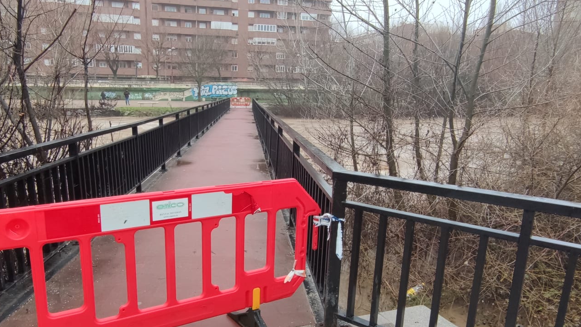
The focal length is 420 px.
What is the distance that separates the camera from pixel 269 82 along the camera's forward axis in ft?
119

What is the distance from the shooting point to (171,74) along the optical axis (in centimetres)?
6947

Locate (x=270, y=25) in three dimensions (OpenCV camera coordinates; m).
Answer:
(-3.65, -23.07, 71.68)

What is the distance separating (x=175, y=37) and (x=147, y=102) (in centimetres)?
2382

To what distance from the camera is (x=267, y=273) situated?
9.10 ft

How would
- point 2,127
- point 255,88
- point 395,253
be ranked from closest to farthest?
point 2,127 → point 395,253 → point 255,88

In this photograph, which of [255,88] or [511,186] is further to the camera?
[255,88]

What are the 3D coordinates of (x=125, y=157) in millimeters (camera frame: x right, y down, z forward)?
(-2416, -87, 5856)

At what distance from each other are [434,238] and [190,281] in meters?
3.78

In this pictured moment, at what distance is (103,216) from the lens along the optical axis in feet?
6.62

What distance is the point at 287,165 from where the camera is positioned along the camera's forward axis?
5.31 meters

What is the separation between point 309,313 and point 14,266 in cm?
243

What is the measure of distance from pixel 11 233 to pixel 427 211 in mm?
5514

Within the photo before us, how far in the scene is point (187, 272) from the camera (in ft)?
12.2

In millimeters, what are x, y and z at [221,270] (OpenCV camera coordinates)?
(-657, 1007, 3796)

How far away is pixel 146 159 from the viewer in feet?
23.3

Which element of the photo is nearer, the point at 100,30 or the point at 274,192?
the point at 274,192

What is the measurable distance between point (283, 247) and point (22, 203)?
260 cm

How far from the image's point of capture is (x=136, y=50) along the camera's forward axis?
221 ft

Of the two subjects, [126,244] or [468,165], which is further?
[468,165]

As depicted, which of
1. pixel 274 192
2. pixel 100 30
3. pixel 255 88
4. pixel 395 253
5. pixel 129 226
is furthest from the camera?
pixel 255 88

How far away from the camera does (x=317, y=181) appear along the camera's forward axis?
3279 millimetres

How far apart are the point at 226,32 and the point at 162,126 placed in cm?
7102
